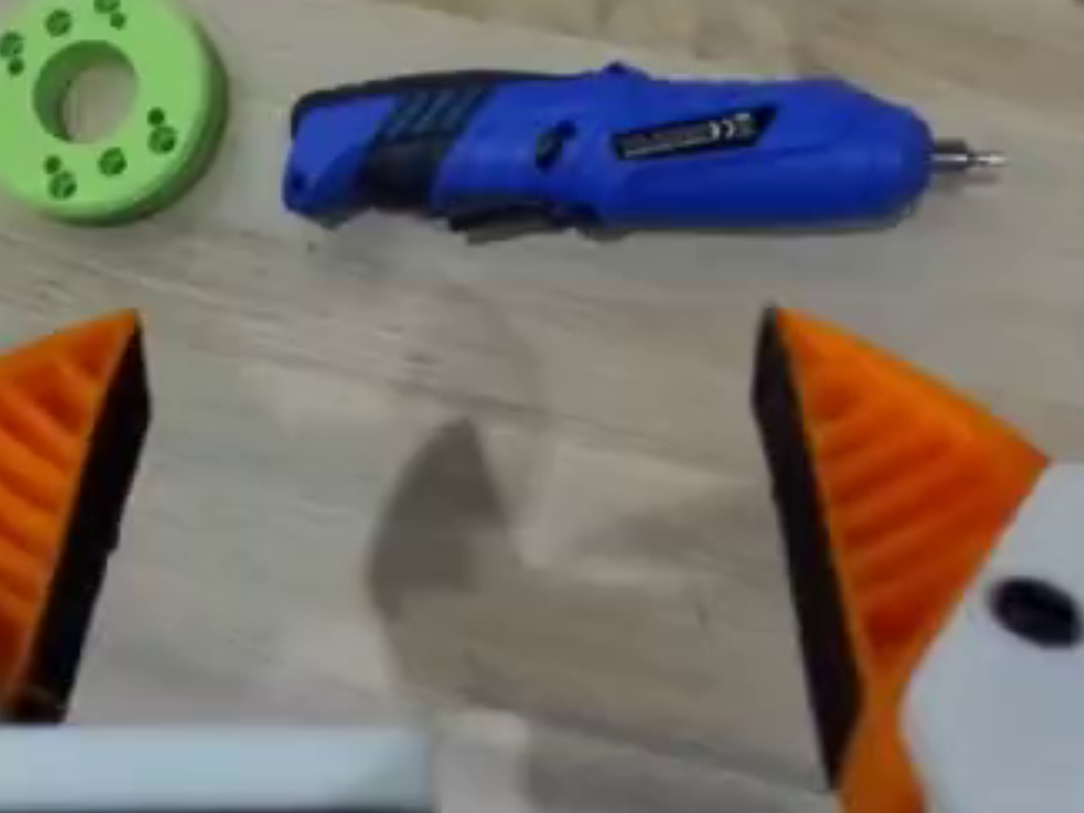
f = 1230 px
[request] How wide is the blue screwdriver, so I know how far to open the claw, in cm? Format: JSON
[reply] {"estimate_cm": 4.8}
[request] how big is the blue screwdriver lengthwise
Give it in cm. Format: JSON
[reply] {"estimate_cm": 22.2}
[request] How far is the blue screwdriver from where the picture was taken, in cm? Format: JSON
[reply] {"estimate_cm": 37.8}
